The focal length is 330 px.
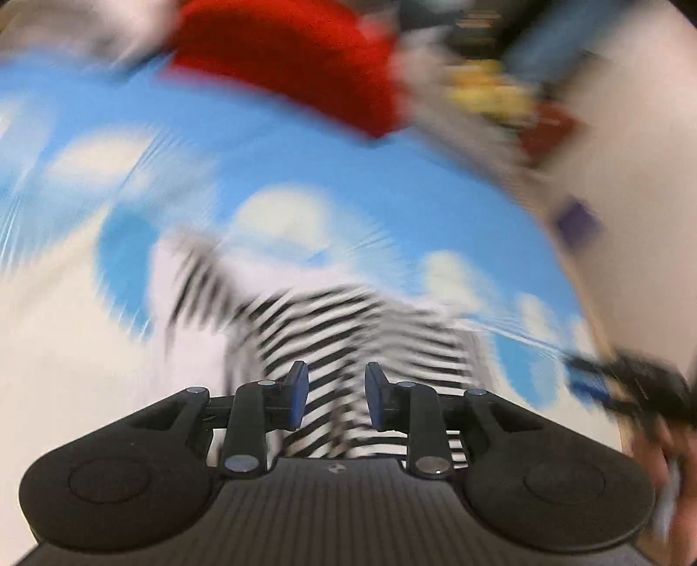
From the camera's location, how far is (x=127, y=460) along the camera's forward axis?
51 mm

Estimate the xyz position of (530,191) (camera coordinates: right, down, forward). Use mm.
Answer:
(895, -467, 1286)

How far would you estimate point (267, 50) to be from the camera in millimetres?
504

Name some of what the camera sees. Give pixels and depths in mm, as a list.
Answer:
- black-and-white striped garment (348, 321): 358 mm

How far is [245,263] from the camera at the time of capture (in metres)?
0.336

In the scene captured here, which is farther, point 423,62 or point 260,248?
point 423,62

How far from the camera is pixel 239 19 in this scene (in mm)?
431

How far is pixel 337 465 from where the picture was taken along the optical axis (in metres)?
0.060

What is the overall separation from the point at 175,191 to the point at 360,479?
15.07 inches

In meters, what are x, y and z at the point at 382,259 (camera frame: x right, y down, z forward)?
(0.060, -0.045, 0.457)

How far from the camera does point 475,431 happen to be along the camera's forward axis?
7.5cm

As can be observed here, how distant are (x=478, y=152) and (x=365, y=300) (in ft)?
3.839

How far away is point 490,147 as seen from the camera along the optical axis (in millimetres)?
1236

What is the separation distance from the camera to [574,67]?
1.196 meters

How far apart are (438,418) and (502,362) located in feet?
1.445

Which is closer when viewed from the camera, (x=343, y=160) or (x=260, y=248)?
(x=260, y=248)

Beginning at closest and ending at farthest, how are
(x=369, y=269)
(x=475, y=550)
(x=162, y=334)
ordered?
(x=475, y=550), (x=162, y=334), (x=369, y=269)

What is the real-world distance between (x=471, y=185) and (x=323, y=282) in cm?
71.4
